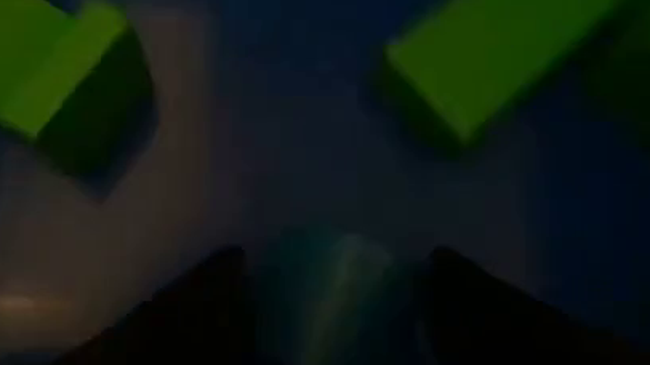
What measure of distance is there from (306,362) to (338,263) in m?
0.019

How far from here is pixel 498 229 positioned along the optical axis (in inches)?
4.86

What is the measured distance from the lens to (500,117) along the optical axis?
0.119m

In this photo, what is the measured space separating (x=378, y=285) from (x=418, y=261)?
0.77 inches

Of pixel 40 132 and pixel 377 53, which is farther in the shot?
pixel 377 53

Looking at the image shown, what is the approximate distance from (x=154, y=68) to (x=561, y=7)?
9.4 centimetres

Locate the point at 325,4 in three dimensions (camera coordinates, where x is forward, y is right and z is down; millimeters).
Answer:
(128, 0, -44)

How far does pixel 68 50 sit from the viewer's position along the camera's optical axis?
8.7 centimetres

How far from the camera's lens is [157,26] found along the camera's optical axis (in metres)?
0.119

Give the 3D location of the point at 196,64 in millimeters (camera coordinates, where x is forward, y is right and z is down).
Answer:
(119, -30, -27)

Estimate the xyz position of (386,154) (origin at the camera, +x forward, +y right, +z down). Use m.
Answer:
(0.123, 0.014, -0.007)

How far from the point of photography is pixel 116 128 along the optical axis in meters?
0.110

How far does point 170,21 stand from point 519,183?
0.091m

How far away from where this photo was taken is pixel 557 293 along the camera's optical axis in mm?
122

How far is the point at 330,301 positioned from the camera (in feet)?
0.323

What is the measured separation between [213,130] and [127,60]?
0.088ft

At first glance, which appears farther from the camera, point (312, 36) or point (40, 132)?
point (312, 36)

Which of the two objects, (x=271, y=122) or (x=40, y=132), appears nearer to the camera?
(x=40, y=132)

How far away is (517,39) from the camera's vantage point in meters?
0.118

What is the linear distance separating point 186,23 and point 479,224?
0.083 m

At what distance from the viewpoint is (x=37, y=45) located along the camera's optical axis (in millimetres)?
96
